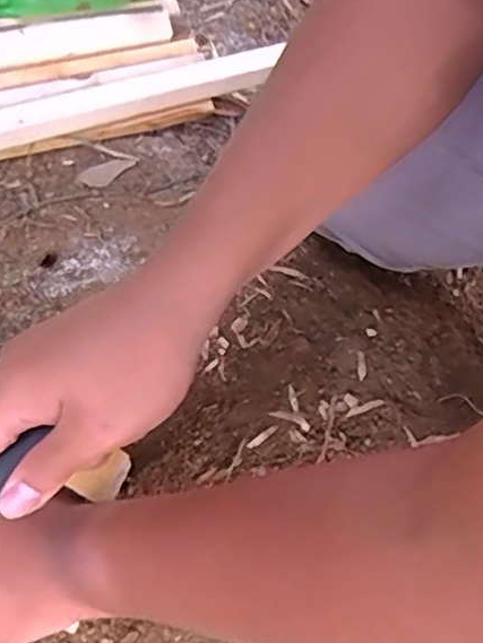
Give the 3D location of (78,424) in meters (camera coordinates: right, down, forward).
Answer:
(-0.073, 0.046, 0.295)

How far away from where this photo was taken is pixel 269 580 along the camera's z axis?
25.6 cm

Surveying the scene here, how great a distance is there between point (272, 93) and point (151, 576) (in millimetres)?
255

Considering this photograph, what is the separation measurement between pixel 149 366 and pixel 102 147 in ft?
1.09

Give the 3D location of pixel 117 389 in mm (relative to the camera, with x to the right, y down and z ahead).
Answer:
(-56, 31, 298)

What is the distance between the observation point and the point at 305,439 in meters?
0.49

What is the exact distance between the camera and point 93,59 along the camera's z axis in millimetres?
590

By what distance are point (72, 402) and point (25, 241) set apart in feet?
0.92

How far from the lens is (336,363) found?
531 millimetres

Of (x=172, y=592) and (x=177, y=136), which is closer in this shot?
(x=172, y=592)

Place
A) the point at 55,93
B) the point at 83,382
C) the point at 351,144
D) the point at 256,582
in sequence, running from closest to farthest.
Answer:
the point at 256,582 < the point at 83,382 < the point at 351,144 < the point at 55,93

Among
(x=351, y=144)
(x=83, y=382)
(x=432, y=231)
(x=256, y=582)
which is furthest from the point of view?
(x=432, y=231)

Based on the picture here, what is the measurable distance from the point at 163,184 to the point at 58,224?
3.79 inches

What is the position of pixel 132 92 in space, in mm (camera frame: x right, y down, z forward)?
(-95, -202, 572)

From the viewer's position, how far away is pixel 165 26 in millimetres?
603

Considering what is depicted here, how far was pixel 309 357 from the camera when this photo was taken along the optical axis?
52.4 centimetres

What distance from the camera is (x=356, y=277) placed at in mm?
593

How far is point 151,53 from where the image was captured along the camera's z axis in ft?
1.97

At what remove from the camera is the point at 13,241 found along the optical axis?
1.747ft

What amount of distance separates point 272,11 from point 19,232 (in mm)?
407

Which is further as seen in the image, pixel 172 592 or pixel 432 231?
pixel 432 231

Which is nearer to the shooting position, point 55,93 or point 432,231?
point 432,231

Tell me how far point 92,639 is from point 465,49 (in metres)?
0.41
